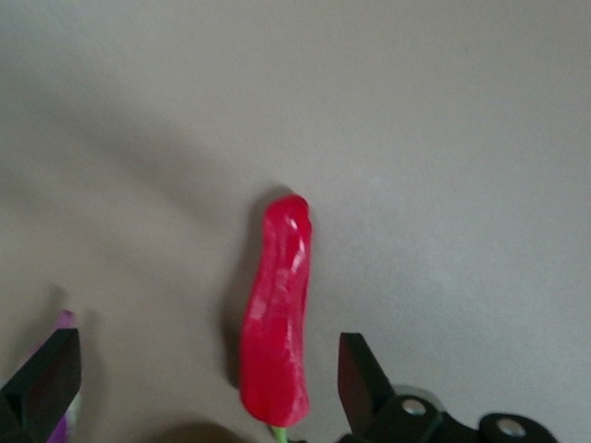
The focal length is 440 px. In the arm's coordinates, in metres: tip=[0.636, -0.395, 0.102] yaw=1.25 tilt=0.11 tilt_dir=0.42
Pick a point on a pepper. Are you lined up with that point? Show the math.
Pepper: at (273, 390)
Going straight down, the gripper lands at: (207, 269)
Error right in the picture ≈ 0.033 m
Error up in the picture ≈ -0.059 m
Picture right, in the arm's axes = (cos(yaw), sin(yaw)) = (cos(1.25), sin(1.25)) = (0.315, 0.949)
Picture up, in the arm's axes = (-sin(yaw), cos(yaw)) = (-0.949, 0.315)
Move = error right × picture right + error up × picture up = 0.033 × (0.315, 0.949) + (-0.059) × (-0.949, 0.315) = (0.066, 0.013) m
Goal = tip + move = (0.636, -0.395) + (0.066, 0.013) = (0.702, -0.382) m
Length of the move = √(0.066² + 0.013²) = 0.067 m
Lined up (within 0.02 m)? 0.067 ≥ 0.02, so no
